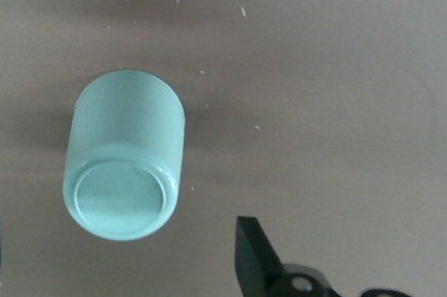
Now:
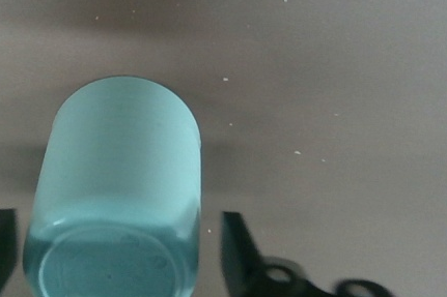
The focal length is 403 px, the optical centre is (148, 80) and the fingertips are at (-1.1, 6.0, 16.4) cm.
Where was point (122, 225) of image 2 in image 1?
[128, 162]
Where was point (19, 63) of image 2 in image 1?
[51, 60]
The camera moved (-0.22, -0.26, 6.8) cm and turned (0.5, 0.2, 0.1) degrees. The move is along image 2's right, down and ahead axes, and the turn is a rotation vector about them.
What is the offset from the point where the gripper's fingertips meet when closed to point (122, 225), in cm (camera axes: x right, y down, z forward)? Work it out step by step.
In image 1: (128, 162)
Lens distortion: small
With the camera's turn undone = (128, 162) rotated by (-0.5, -0.2, -0.1) degrees = (127, 166)
Parallax in y = 166 - 225 = -59 px
Pixels from centre = 166 - 80 = 86 px
Depth = (focal length × move down - pixels from centre × move ahead) / parallax = (403 × (-0.26) - 86 × 6.8) / (-59) = (-104.78 - 584.8) / (-59) = -689.58 / (-59) = 11.7 cm
Right of the camera = (x - centre x) × depth / focal length = (122 - 148) × 11.7 / 403 = -0.8 cm
Down from the camera = (y - centre y) × depth / focal length = (225 - 80) × 11.7 / 403 = 4.2 cm
From the fingertips = (right, down, depth) - fingertips = (-0.8, 4.2, 11.7) - (-1.1, 6.0, 16.4) = (0.3, -1.8, -4.7) cm
Would closing now pinch that exact spot? no
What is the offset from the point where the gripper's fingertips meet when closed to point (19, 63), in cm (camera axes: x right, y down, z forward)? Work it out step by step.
In image 1: (51, 60)
Lens distortion: small
With the camera's turn undone = (51, 60) rotated by (-0.5, -0.2, -0.1) degrees = (50, 64)
Parallax in x = 50 - 19 = 31 px
Pixels from centre = 50 - 148 = -98 px
Depth = (focal length × move right - pixels from centre × move ahead) / parallax = (403 × (-0.22) - (-98) × 6.8) / 31 = (-88.66 - (-666.4)) / 31 = 577.74 / 31 = 18.6 cm
Right of the camera = (x - centre x) × depth / focal length = (19 - 148) × 18.6 / 403 = -6.0 cm
Down from the camera = (y - centre y) × depth / focal length = (63 - 80) × 18.6 / 403 = -0.8 cm
From the fingertips = (right, down, depth) - fingertips = (-6.0, -0.8, 18.6) - (-1.1, 6.0, 16.4) = (-4.9, -6.8, 2.2) cm
Would closing now pinch that exact spot? no
